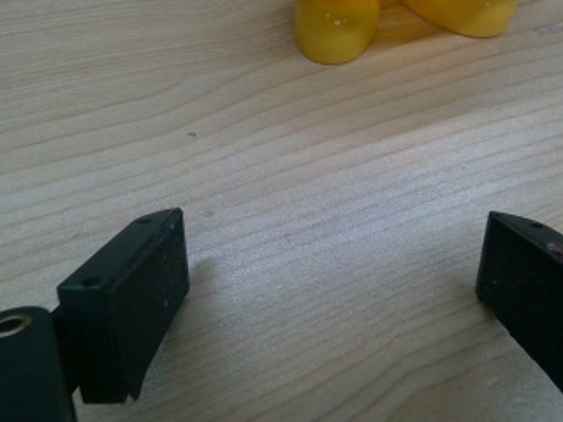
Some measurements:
From the camera, how far is point (122, 391), in mm?
65 millimeters
Distance, the yellow shapes @ (336, 30) to point (125, 196), in mm?
91 millimeters
Quick one: depth of the yellow shapes @ (336, 30), in mm?
134 millimeters
How distant is point (264, 341) from point (187, 211), in mm?
44 millimeters
What's the distance to point (345, 95) from the camera position, in mm?
135 millimeters
